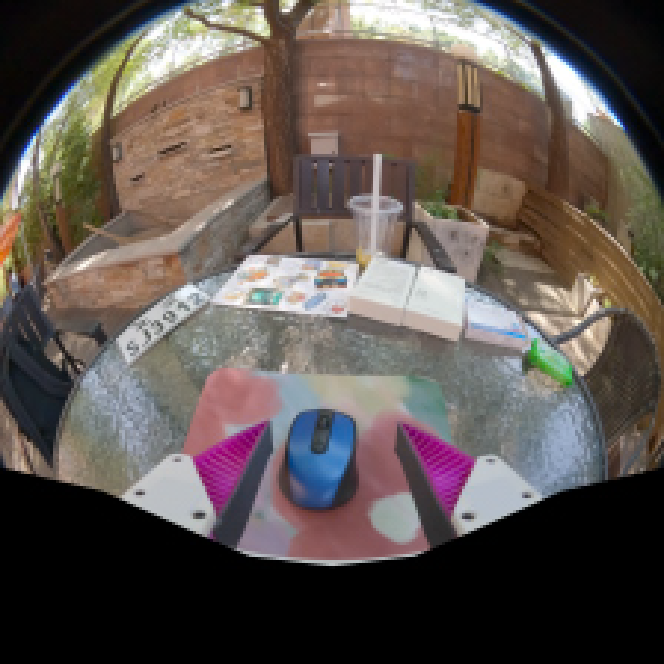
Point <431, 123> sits two hundred eleven centimetres from the camera.
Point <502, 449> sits twenty centimetres from the camera.
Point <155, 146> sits two hundred three centimetres from the camera.
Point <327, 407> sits twenty-four centimetres from the camera.
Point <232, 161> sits two hundred thirty-eight centimetres from the camera.
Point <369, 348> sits thirty centimetres from the camera.
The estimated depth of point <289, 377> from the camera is twenty-seven centimetres.
